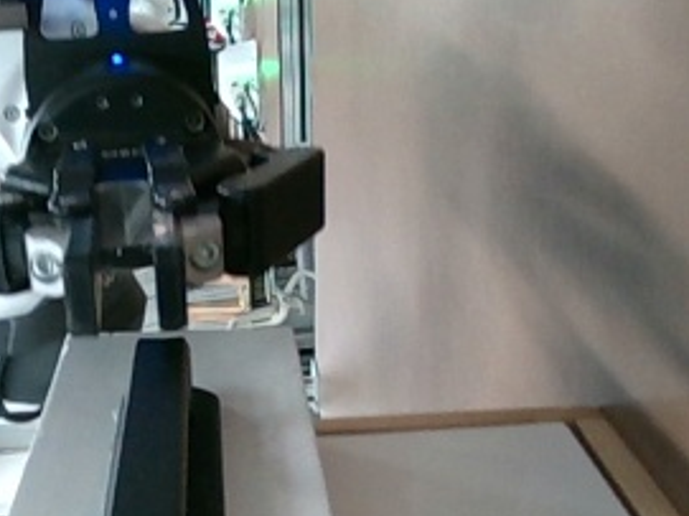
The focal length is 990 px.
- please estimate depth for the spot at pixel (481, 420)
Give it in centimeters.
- The depth is 36.9 cm.
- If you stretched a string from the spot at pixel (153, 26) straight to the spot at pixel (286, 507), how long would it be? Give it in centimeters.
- Somewhere around 16.4 cm.
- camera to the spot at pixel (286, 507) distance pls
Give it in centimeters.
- I'd estimate 22.5 cm.
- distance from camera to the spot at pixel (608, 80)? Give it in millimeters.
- Approximately 367 mm.
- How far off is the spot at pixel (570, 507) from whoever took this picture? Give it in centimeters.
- I'd estimate 31.4 cm.
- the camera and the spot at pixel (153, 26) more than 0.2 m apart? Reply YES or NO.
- YES
